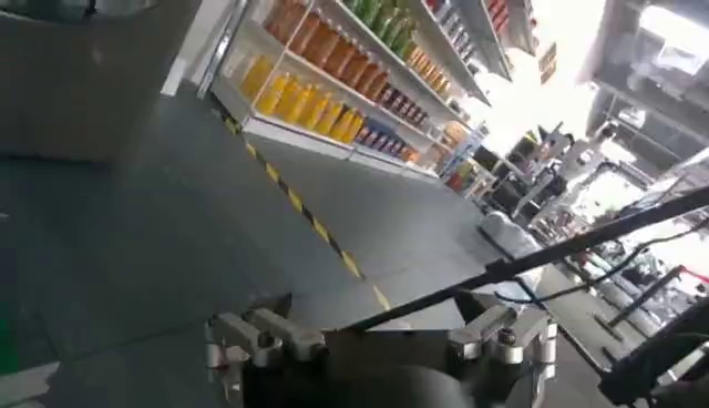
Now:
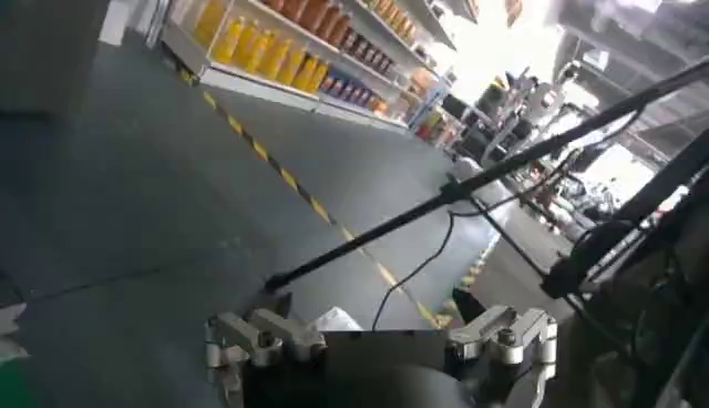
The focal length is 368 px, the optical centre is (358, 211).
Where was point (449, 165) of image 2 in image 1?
[478, 217]
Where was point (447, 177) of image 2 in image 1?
[475, 230]
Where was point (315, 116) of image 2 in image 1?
[348, 165]
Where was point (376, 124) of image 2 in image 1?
[406, 174]
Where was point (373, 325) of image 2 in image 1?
hidden
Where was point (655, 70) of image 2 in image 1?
[696, 130]
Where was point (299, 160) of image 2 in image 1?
[332, 210]
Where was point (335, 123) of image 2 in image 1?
[367, 172]
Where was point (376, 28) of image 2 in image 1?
[412, 83]
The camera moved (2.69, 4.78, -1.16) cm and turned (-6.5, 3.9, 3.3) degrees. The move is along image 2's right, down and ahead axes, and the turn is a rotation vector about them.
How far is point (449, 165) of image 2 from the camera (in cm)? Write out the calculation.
In image 1: (478, 217)
Lens distortion: small
Corrected for the turn = (478, 217) rotated by (6.5, -3.9, -3.3) degrees = (450, 169)
Parallax in y = 169 - 165 = 4 px, too small to triangulate
Estimated depth: about 440.2 cm
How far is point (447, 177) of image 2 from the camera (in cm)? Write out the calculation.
In image 1: (475, 230)
Lens distortion: small
Corrected for the turn = (475, 230) rotated by (6.5, -3.9, -3.3) degrees = (448, 182)
Parallax in y = 182 - 177 = 5 px, too small to triangulate
Estimated depth: about 365.9 cm
